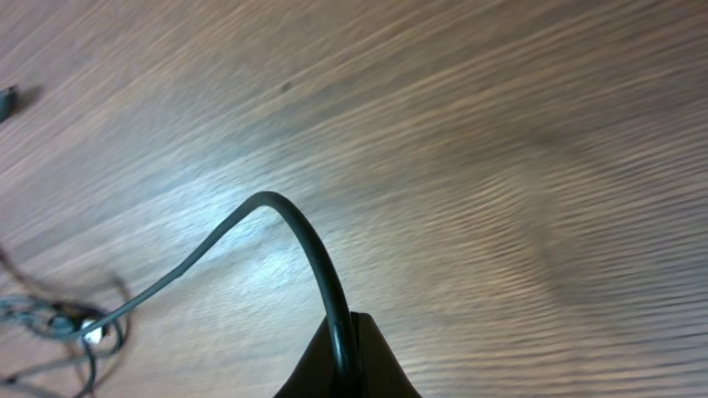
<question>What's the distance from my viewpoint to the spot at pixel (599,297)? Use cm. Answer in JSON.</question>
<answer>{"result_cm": 12.7}</answer>
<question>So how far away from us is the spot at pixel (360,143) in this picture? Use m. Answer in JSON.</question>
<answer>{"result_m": 0.155}</answer>
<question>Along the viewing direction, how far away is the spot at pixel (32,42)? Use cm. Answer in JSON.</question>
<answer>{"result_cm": 22.8}</answer>
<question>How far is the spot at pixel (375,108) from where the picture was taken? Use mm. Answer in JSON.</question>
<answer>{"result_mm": 151}</answer>
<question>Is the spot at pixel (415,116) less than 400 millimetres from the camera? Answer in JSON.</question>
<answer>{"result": true}</answer>
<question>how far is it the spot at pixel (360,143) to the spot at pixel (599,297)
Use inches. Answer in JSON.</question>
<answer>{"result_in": 4.2}</answer>
